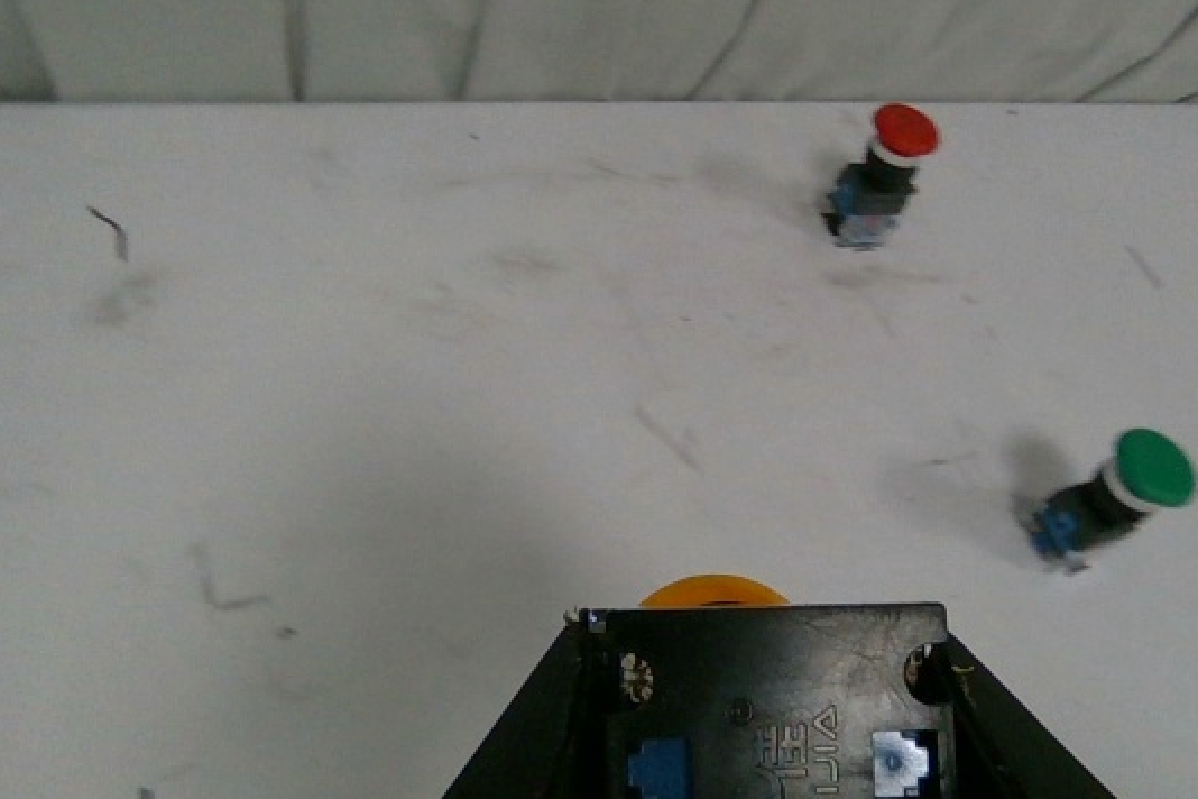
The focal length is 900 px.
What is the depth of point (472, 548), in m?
0.35
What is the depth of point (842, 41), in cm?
53.3
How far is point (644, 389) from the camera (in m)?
0.42
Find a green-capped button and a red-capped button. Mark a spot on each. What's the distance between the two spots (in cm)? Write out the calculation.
Green-capped button: at (1154, 470), depth ≈ 37.5 cm
Red-capped button: at (905, 131), depth ≈ 46.5 cm
Difference across the image ≈ 19.1 cm
Depth difference = 46.5 - 37.5 = 9.0 cm
Straight-line distance = sqrt(difference across the image^2 + depth difference^2) = sqrt(19.1^2 + 9.0^2) = 21.1 cm
